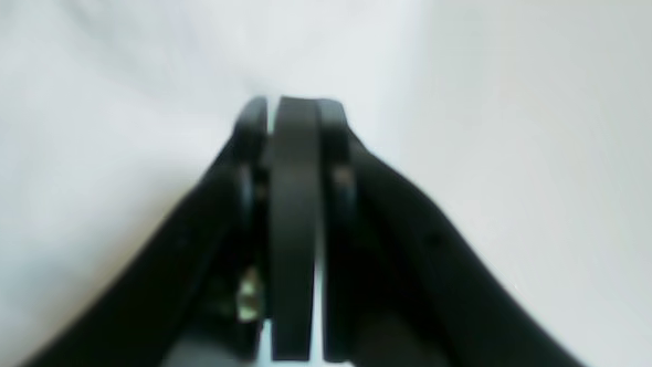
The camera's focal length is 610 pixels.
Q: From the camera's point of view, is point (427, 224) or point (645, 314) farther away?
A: Point (645, 314).
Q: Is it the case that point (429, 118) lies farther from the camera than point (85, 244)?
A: Yes.
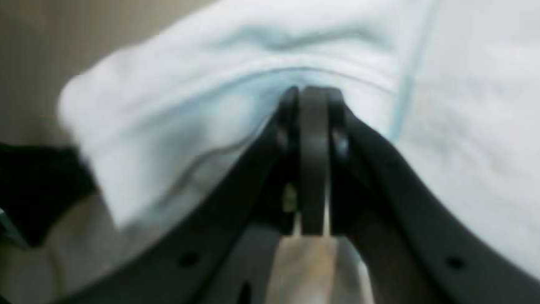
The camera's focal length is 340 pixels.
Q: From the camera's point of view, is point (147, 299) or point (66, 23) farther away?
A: Point (66, 23).
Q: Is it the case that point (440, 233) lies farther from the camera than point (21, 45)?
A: No.
